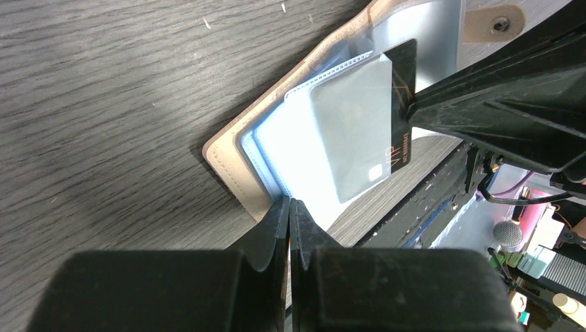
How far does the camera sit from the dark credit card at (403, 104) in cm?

15.3 centimetres

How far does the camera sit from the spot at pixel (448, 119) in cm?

15.0 centimetres

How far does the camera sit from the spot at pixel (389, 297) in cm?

3.0 centimetres

